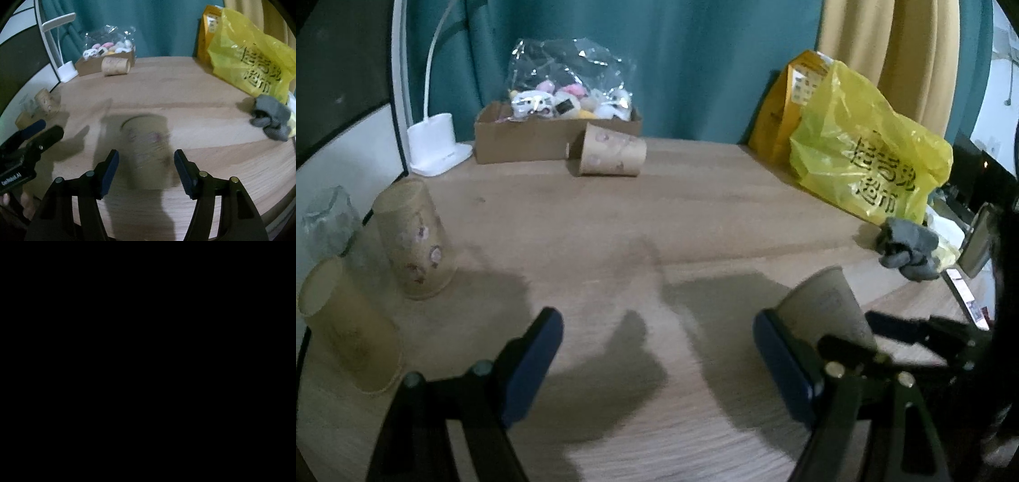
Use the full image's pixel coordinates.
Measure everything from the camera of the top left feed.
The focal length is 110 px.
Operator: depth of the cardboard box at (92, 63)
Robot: approximately 0.370 metres
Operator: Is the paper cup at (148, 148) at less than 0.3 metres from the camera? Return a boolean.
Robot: true
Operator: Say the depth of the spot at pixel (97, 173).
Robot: approximately 0.076 metres
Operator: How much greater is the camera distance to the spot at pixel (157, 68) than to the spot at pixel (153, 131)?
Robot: approximately 0.165 metres
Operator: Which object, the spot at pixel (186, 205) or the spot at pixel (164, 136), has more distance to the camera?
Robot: the spot at pixel (164, 136)
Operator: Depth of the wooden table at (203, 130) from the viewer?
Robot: approximately 0.189 metres
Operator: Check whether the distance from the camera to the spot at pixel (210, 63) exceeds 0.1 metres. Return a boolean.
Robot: true
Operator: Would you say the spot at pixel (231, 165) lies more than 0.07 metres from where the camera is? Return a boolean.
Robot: true
